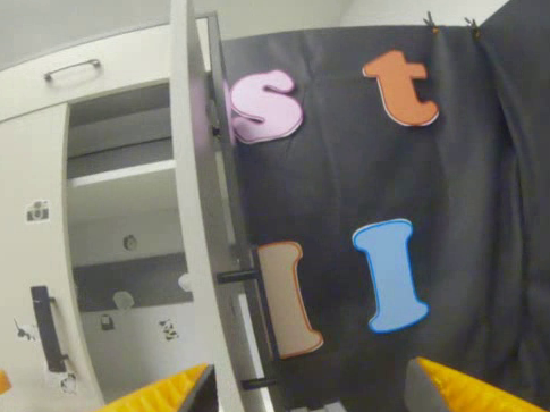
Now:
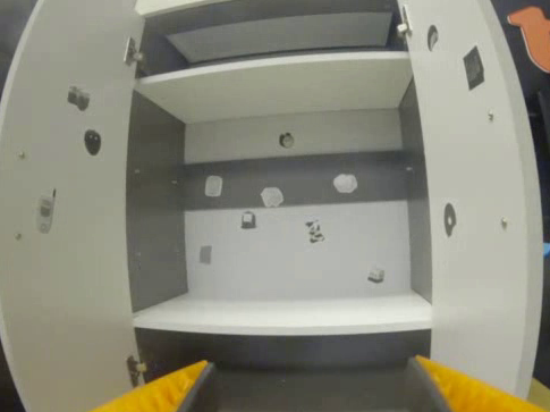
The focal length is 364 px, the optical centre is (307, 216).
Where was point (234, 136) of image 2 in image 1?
[80, 241]
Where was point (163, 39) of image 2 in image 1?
hidden
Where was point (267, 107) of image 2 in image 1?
[100, 212]
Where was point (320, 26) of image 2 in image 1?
[139, 122]
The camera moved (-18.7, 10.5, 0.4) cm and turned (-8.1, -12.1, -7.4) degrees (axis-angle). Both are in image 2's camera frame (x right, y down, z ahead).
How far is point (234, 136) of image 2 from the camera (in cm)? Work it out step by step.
Match in image 1: (80, 241)
Lens distortion: too large to triangulate
Depth ≈ 80.9 cm
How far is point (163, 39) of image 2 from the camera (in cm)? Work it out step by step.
Match in image 1: hidden, so can't triangulate
Depth ≈ 63.3 cm
